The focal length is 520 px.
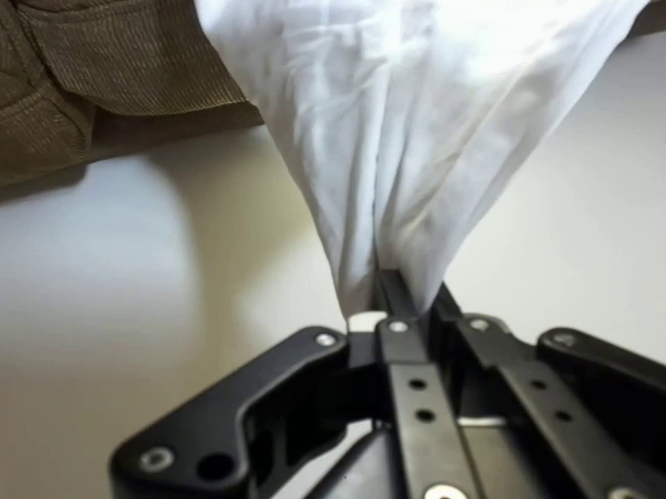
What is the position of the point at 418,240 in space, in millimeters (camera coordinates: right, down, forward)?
(25, -3, 156)

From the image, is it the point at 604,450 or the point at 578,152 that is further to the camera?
the point at 578,152

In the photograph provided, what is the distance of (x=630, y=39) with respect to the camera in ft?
1.466

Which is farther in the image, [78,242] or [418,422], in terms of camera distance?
[78,242]

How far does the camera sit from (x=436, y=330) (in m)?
0.140

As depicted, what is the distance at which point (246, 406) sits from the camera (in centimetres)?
9.6

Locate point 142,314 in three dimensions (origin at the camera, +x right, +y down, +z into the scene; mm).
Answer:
(-169, 58, 451)

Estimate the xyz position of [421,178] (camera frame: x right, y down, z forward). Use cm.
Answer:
(2.7, -2.2, 16.2)

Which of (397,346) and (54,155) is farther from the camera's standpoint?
(54,155)

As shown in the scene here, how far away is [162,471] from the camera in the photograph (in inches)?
3.18

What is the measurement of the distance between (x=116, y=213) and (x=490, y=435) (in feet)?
1.545

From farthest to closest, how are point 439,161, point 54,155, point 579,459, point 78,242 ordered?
point 78,242 > point 54,155 > point 439,161 > point 579,459

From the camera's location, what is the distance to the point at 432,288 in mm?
148

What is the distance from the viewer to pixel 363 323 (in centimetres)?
13.9

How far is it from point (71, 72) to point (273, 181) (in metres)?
0.185

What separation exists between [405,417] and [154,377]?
0.387m

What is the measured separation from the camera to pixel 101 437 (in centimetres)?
42.0

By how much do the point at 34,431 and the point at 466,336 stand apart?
1.459 feet

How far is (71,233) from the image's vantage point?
0.495 meters

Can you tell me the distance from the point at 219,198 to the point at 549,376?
0.409 m

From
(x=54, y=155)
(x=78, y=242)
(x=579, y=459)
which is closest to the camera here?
(x=579, y=459)

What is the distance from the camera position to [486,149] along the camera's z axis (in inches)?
6.05

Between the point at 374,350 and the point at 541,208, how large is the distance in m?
0.325
